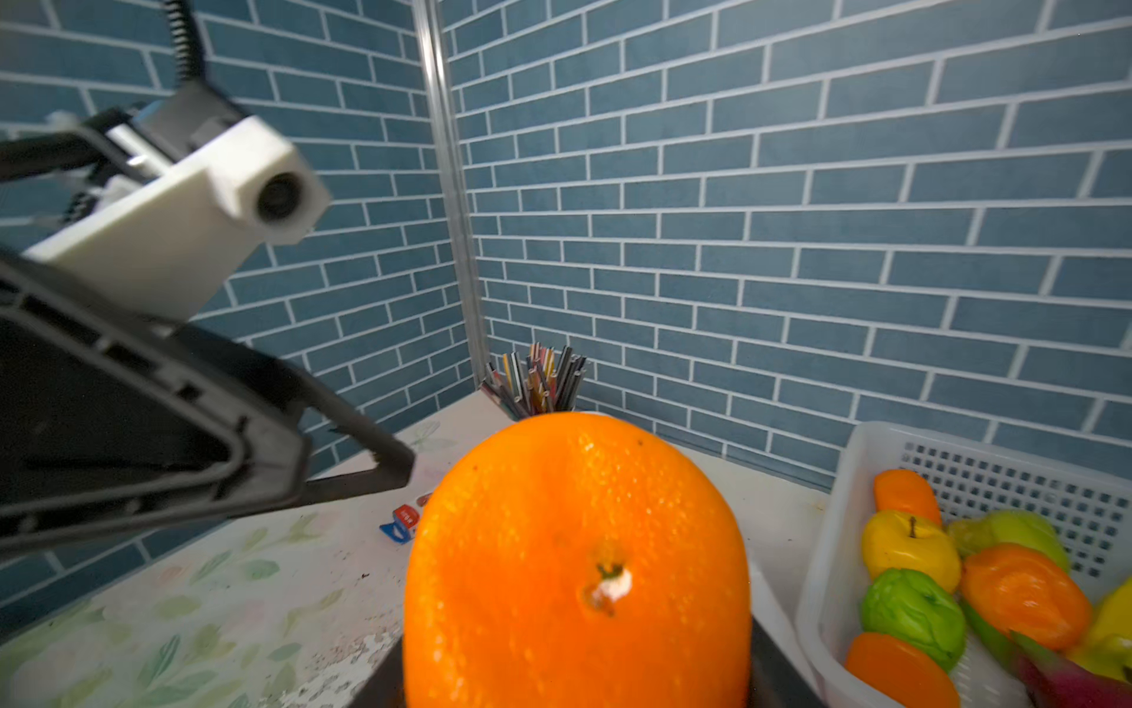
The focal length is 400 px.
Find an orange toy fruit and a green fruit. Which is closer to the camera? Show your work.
Orange toy fruit: at (579, 586), depth ≈ 6.5 cm
Green fruit: at (910, 610), depth ≈ 32.1 cm
Comparison: 6.5 < 32.1
Answer: orange toy fruit
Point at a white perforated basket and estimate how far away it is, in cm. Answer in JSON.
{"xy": [984, 478], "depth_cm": 43.1}
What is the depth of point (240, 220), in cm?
13.9
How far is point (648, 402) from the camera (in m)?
0.706
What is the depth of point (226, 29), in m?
0.513
